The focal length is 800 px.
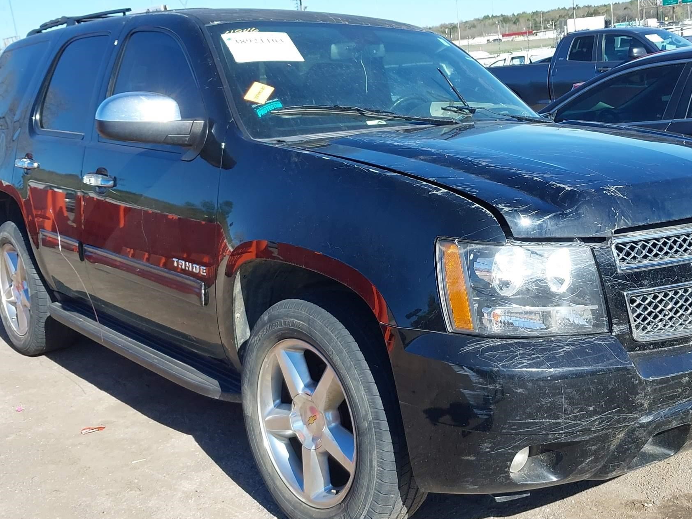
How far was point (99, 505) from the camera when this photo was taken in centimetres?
339

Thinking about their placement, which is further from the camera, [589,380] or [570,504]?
[570,504]

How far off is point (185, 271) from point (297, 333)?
793 millimetres

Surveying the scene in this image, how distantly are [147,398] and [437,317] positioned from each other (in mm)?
2681

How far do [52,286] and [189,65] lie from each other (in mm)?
1967

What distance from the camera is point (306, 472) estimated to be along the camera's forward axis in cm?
292

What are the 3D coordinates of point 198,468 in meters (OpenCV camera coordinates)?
(-0.66, 0.94, 3.64)

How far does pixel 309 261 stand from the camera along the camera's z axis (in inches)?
107

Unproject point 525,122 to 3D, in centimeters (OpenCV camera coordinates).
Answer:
(83, -64, 369)

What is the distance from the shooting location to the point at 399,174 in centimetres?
258

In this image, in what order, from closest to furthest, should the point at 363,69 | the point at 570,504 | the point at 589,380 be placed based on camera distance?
the point at 589,380 < the point at 570,504 < the point at 363,69

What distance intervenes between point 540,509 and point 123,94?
2375 millimetres

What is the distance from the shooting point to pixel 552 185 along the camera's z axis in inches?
97.0

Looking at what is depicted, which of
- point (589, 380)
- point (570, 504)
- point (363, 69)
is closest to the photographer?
point (589, 380)

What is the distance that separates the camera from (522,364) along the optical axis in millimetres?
2257

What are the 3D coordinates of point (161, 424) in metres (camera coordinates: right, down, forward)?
(-0.94, 0.85, 4.17)

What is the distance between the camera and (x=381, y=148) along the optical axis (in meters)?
2.90

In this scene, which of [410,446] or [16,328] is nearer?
[410,446]

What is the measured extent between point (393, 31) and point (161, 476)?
2493mm

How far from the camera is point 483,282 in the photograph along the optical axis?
2.31 m

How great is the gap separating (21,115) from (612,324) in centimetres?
389

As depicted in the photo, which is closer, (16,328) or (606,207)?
(606,207)

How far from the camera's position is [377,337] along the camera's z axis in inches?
102
